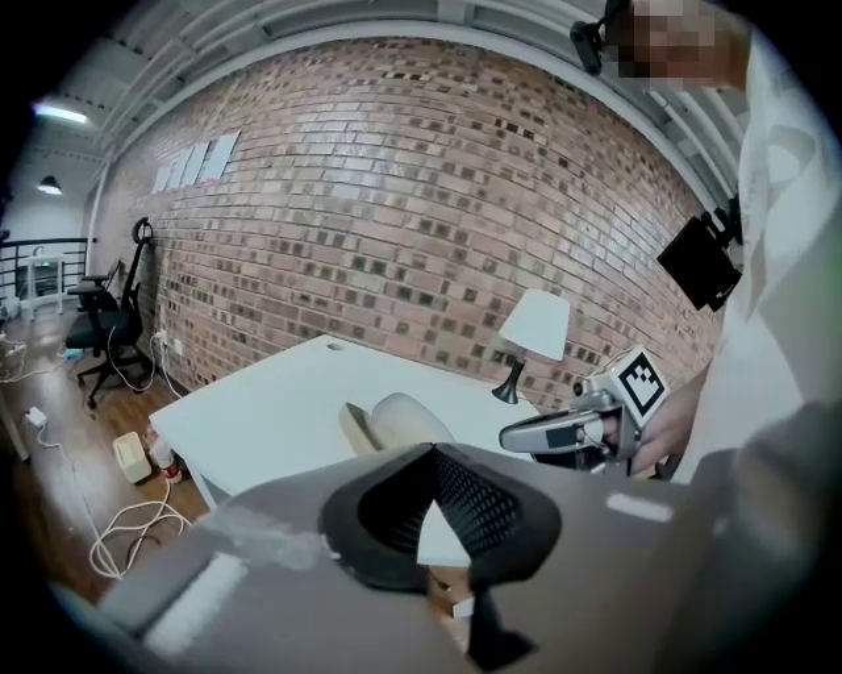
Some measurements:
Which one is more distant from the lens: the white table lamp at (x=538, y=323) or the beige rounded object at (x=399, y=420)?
the white table lamp
